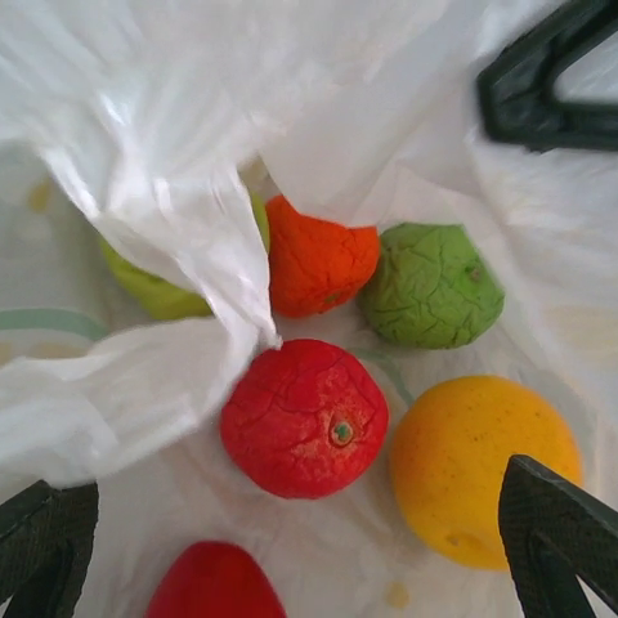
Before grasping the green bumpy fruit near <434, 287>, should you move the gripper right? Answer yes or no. Yes
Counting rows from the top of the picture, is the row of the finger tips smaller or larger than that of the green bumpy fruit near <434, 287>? Larger
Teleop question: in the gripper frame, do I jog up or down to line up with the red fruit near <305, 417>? Down
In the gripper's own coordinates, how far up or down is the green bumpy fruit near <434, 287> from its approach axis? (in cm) 2.3 cm down
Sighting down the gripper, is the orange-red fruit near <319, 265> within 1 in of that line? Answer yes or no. Yes
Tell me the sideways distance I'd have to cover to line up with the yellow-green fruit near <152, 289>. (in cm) 5.3 cm left
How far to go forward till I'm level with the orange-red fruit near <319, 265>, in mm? 127 mm
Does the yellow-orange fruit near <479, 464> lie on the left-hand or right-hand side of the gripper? Right
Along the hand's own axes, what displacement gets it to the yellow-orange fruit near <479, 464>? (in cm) 6.5 cm right, 5.8 cm down, 6.5 cm forward
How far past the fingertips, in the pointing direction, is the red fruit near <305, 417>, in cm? 6.7 cm
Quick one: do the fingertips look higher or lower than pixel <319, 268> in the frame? Lower
